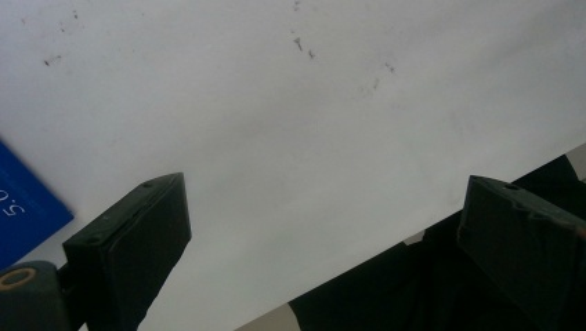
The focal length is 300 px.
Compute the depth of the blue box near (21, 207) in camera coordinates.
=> 0.162 meters
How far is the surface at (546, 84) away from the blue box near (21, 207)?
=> 0.335 meters
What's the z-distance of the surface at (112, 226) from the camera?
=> 0.066 meters
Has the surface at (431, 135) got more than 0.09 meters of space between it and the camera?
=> Yes
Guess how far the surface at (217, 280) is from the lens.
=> 0.223 meters
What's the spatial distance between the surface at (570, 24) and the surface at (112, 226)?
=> 0.277 meters
